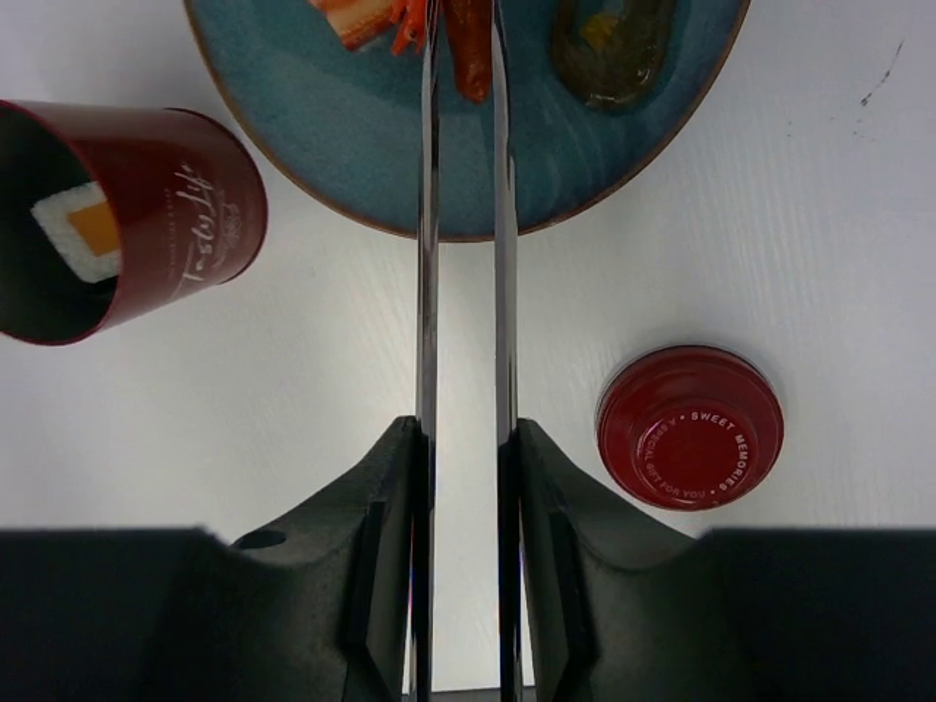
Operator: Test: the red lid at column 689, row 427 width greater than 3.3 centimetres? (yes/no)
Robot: yes
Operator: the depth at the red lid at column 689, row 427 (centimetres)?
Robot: 25.3 centimetres
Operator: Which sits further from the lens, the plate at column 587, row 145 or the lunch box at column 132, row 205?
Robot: the plate
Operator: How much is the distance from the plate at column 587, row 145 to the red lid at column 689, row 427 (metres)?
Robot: 0.128 metres
